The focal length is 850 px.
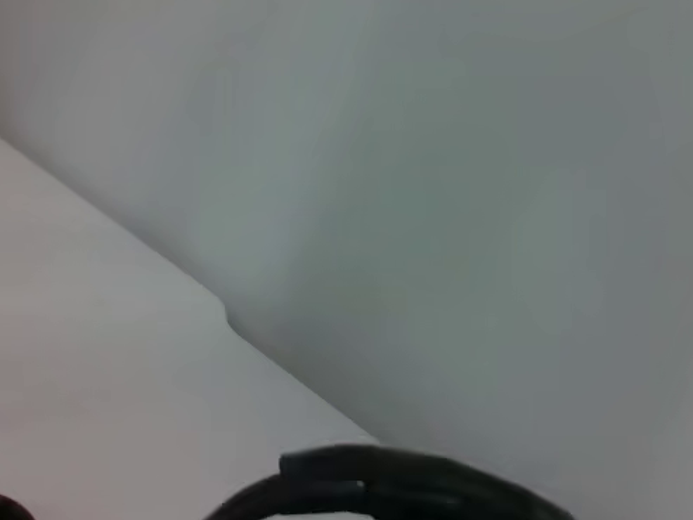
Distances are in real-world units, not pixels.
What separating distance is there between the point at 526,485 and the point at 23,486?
244mm

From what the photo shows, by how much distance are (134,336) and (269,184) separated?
13.9 centimetres

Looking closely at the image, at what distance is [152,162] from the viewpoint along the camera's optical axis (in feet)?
2.24

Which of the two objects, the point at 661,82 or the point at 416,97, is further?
the point at 416,97

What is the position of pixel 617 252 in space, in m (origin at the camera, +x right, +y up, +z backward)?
(0.133, 0.004, -0.413)

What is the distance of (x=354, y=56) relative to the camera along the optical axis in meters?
0.53

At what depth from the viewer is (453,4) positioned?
0.48m

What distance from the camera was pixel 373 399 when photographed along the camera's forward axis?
525mm

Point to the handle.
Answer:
[422,494]

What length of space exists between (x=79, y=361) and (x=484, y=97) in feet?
0.87

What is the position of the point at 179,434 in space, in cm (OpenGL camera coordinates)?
(-8.4, -8.8, -43.9)

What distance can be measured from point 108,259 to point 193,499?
28.1 centimetres

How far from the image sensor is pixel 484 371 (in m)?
0.47

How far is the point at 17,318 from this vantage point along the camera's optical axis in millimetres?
506

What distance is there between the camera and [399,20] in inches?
19.93

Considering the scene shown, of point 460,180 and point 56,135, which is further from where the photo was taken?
point 56,135

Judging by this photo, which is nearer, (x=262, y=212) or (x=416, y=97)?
(x=416, y=97)

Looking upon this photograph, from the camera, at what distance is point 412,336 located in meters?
0.50
